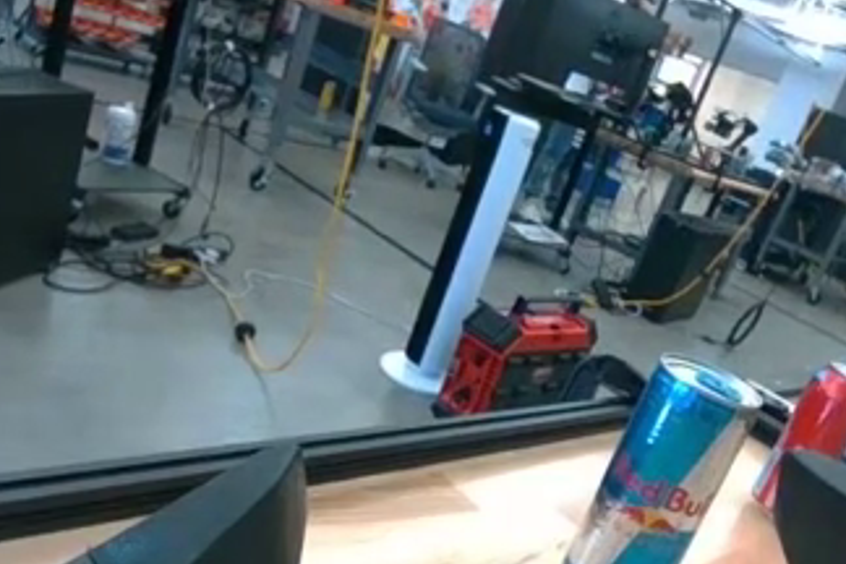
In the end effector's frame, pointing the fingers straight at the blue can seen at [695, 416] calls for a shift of 9.2 cm right and 10.8 cm down.
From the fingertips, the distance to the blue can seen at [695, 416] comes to 28.8 cm.
